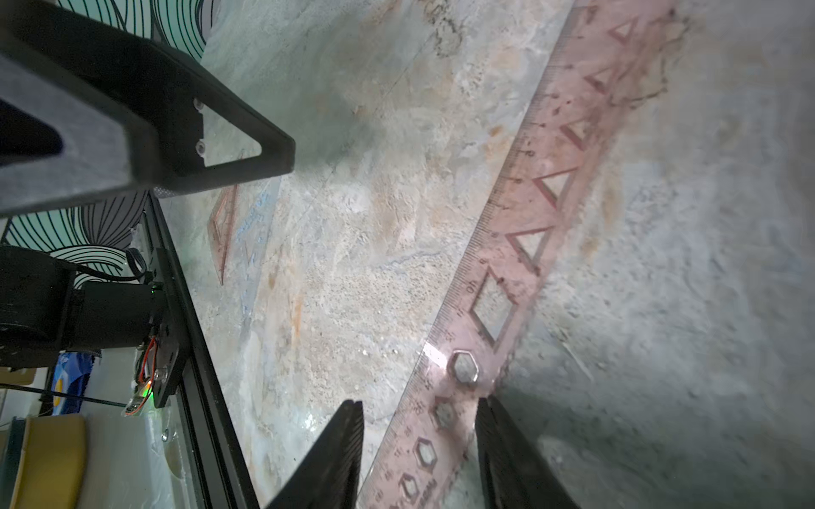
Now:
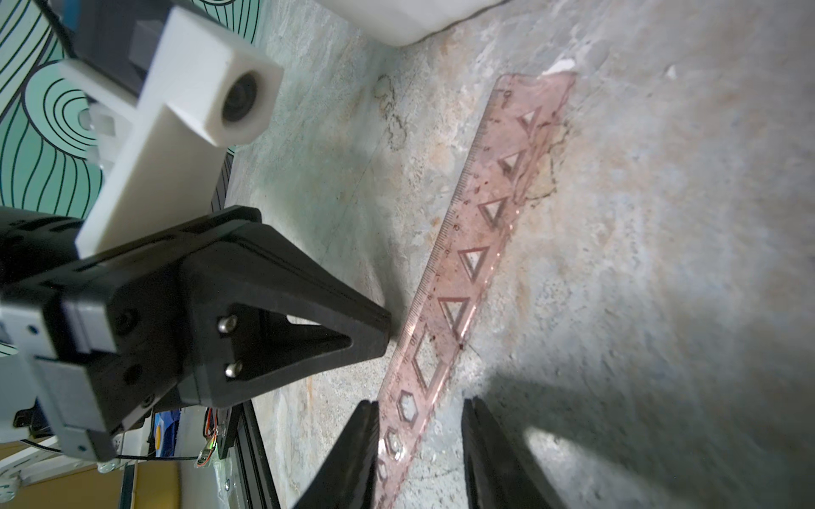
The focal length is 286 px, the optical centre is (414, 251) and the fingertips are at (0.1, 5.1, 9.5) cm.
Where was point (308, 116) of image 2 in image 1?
[316, 24]
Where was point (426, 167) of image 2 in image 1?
[487, 73]
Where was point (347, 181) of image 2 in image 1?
[369, 94]
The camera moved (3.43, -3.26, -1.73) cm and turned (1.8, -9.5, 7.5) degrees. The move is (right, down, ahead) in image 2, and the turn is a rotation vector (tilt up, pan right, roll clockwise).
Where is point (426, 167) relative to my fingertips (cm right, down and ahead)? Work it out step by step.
Same point in image 1: (487, 73)
Lens distortion: small
With the camera's turn undone = (487, 73) rotated by (-1.8, 9.5, -7.5) degrees = (513, 65)
Parallax in y = 65 - 167 = -102 px
Pixels from centre = 65 - 251 = -186 px
Depth = (focal length × move down - pixels from centre × move ahead) / parallax = (286 × (-3.26) - (-186) × (-1.73)) / (-102) = (-932.36 - 321.78) / (-102) = -1254.14 / (-102) = 12.3 cm
Right of the camera ≈ 0.5 cm
Down from the camera ≈ -3.3 cm
From the fingertips = (right, down, depth) - fingertips = (0.5, -3.3, 12.3) - (0.1, 5.1, 9.5) = (0.4, -8.4, 2.8) cm
Between the fingers? no
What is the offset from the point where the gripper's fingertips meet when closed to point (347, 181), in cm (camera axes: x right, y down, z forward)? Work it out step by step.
Same point in image 1: (369, 94)
Lens distortion: small
With the camera's turn undone = (369, 94) rotated by (-1.8, 9.5, -7.5) degrees = (398, 112)
Parallax in y = 112 - 181 = -69 px
Pixels from centre = 112 - 251 = -139 px
Depth = (focal length × move down - pixels from centre × move ahead) / parallax = (286 × (-3.26) - (-139) × (-1.73)) / (-69) = (-932.36 - 240.47) / (-69) = -1172.83 / (-69) = 17.0 cm
Right of the camera ≈ -4.0 cm
Down from the camera ≈ -3.9 cm
From the fingertips = (right, down, depth) - fingertips = (-4.0, -3.9, 17.0) - (0.1, 5.1, 9.5) = (-4.1, -9.0, 7.5) cm
Between the fingers? no
